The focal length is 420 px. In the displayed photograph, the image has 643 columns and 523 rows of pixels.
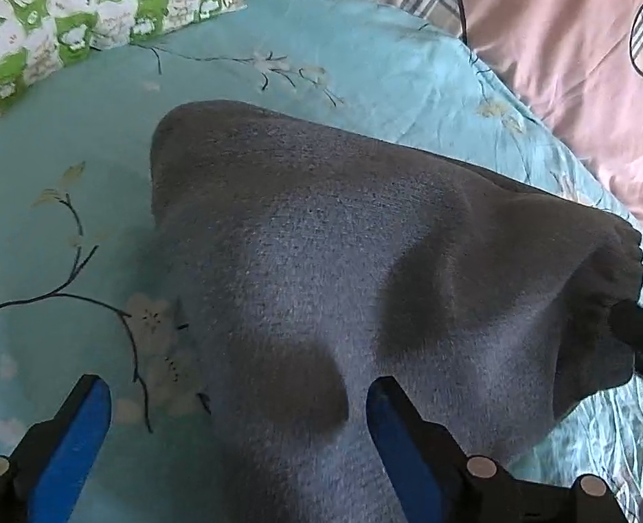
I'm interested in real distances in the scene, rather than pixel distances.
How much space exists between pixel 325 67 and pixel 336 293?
29.3 centimetres

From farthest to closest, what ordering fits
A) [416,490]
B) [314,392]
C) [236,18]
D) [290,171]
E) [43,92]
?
[236,18], [43,92], [290,171], [314,392], [416,490]

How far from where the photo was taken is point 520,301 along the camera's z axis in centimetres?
15.4

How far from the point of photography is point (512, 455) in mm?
160

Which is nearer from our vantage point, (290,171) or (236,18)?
(290,171)

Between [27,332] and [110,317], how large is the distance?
36 millimetres

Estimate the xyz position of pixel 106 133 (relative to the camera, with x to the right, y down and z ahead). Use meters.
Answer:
(-0.123, -0.076, 0.216)

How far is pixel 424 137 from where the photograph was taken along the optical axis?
0.353 m

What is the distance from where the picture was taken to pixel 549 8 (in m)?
0.362

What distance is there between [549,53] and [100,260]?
0.500 m

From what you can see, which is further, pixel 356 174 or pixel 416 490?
pixel 356 174

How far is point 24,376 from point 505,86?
52.5 centimetres

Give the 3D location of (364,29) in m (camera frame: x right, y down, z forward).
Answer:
(0.052, -0.228, 0.376)

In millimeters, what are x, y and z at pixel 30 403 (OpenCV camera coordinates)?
(-106, 54, 125)

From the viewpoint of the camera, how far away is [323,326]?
12.3 cm

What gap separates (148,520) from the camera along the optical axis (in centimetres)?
12.1

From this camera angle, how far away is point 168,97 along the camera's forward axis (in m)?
0.255

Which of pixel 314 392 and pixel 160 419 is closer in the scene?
pixel 314 392

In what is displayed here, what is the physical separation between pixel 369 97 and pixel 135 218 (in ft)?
0.804

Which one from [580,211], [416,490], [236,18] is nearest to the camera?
[416,490]

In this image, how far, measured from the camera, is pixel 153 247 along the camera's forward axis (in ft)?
0.617

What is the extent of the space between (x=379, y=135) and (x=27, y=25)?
0.266 metres

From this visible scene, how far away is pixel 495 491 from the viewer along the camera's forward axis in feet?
0.224
